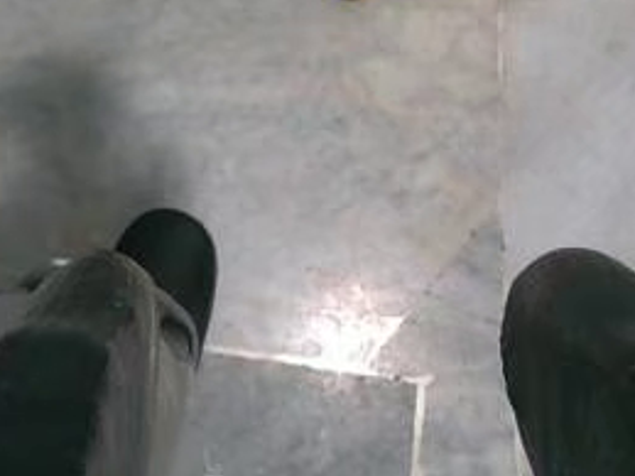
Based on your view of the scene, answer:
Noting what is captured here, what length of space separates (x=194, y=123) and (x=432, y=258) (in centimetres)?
17.6

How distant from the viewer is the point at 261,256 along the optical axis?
642 mm

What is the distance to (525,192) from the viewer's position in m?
0.657

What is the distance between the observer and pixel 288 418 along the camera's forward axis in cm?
64.4

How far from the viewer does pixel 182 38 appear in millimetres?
636

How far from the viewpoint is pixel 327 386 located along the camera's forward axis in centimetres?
64.6

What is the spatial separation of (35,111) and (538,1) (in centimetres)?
33.1

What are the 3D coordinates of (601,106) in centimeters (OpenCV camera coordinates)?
(18.2, -8.4, 66.2)

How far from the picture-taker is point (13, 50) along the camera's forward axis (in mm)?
629

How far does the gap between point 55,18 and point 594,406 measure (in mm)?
603

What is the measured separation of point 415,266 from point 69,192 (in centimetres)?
22.7

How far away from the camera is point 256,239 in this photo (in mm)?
642

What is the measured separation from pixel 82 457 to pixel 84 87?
595 millimetres

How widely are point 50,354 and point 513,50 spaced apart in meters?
0.614

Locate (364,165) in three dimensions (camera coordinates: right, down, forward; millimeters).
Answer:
(29, -46, 647)

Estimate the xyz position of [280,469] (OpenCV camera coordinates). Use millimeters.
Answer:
(-25, 150, 644)

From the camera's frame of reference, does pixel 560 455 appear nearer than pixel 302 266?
Yes

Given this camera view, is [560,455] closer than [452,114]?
Yes

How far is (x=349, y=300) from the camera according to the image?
64.7 centimetres

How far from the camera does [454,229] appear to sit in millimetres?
652
